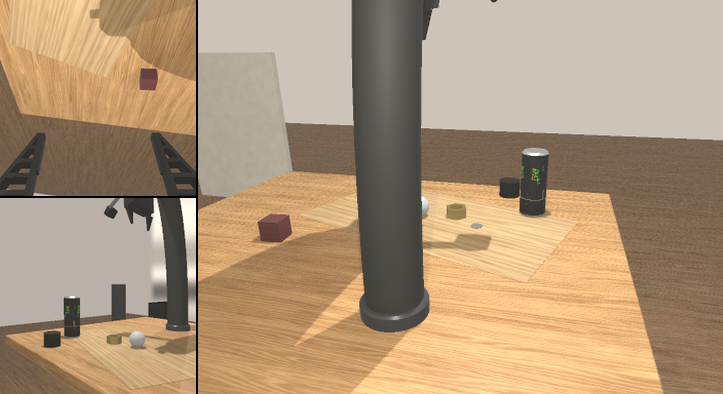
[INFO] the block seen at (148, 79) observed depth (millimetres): 496
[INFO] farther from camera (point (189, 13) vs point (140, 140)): point (140, 140)
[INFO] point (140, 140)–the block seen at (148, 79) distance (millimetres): 1722
